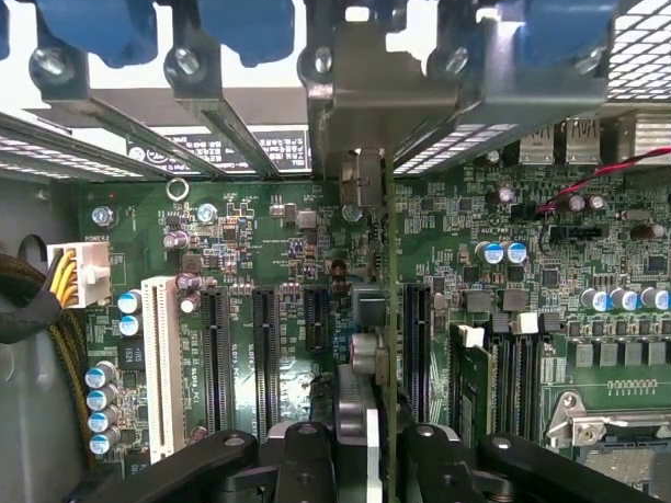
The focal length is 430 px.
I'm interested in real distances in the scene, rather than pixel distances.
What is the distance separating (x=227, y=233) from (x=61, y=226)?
0.065 metres

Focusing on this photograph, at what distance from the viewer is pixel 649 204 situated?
18.1cm

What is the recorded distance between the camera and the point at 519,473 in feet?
0.299

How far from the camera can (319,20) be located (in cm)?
6.4

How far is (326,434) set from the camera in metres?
0.105

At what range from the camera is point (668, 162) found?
0.495 feet

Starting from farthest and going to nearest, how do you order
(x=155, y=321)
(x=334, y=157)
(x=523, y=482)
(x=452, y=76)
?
(x=155, y=321)
(x=334, y=157)
(x=523, y=482)
(x=452, y=76)

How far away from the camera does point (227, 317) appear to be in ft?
0.571

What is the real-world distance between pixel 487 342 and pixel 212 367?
11.1 cm

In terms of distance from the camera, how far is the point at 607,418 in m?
0.180

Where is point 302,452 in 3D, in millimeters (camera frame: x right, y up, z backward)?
(-7, -45, -95)

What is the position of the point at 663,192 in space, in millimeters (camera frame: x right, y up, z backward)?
(137, 25, -181)

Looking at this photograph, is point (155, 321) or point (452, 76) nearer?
point (452, 76)

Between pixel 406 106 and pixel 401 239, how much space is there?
107mm

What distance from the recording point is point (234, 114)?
0.078m

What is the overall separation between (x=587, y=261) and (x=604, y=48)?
0.445ft

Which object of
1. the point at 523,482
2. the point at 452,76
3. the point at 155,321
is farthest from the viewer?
the point at 155,321

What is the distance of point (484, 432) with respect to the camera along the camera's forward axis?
15.7 cm

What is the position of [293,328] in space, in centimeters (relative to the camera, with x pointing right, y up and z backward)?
(-1.7, -3.2, -17.8)

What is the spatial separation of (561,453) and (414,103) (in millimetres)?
179

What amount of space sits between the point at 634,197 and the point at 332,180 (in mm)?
127

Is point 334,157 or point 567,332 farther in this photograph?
point 567,332

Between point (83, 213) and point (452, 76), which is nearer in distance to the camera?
point (452, 76)
